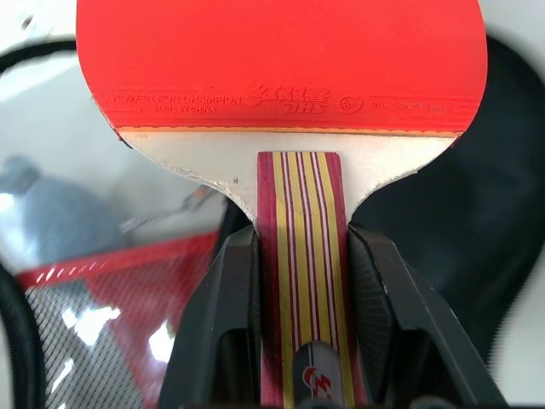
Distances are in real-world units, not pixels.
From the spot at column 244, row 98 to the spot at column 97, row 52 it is 46 millimeters.
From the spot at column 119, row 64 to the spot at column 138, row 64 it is 5 millimeters.
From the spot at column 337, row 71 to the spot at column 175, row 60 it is 50 millimeters.
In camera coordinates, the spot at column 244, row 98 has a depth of 104 millimeters.
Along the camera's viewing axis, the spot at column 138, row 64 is 102 millimeters out.
